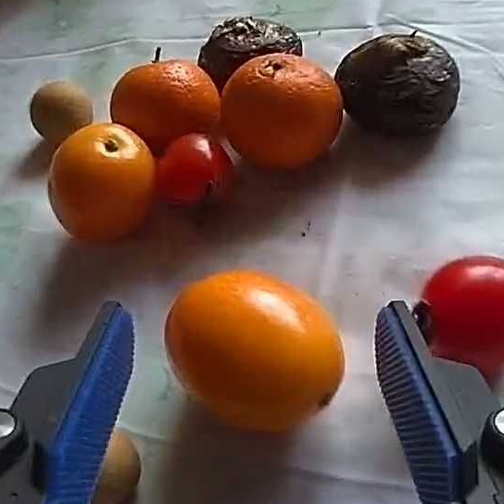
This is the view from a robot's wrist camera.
the oval smooth orange fruit at (253, 349) range from camera (cm) = 11.5
camera-to-small yellowish-brown fruit at (119, 470) distance (cm) = 12.2
the small red tomato at (195, 169) camera distance (cm) = 17.3
the small red tomato at (195, 169) grip opening (cm) = 2.3
